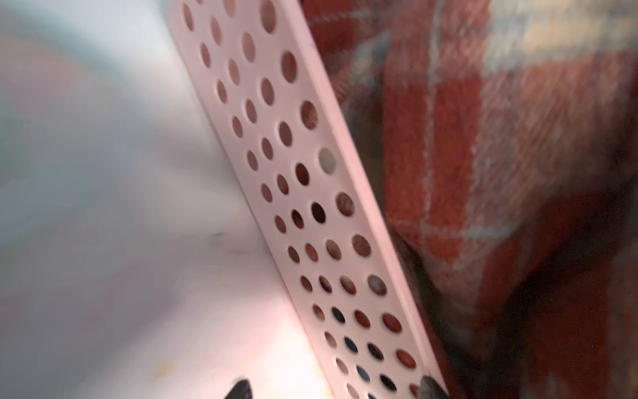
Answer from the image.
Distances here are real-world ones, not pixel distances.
the spot at pixel (262, 350)–the spot at pixel (22, 368) distance:
3.3 inches.
the spot at pixel (22, 368) camera range:
3.7 inches.
the spot at pixel (344, 237) z-depth:
3.7 inches.
viewer distance to the spot at pixel (233, 225):
5.7 inches.
depth to the spot at pixel (89, 12):
4.9 inches.
